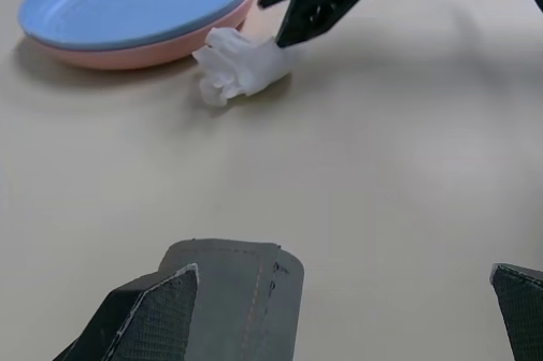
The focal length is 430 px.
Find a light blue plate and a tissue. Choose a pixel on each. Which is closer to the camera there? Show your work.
Light blue plate: at (68, 15), depth: about 37.3 cm
Tissue: at (240, 66), depth: about 28.2 cm
Compare the depths: 28.2 < 37.3
Answer: tissue
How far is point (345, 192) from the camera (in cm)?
22.2
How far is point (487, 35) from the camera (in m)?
0.321
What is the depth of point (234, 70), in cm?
28.2
